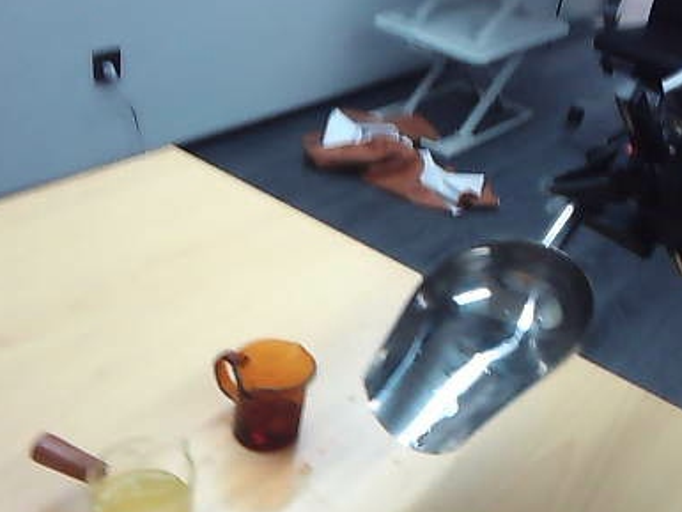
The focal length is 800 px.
depth reading for the ice scoop at (482, 339) ... 524 mm
sensor-to-pixel (61, 298) distance ... 696 mm
pixel (57, 493) depth estimate ... 522 mm
pixel (61, 298)–the ice scoop at (482, 339) distance ... 374 mm
pixel (381, 245) distance to camera ... 2397 mm
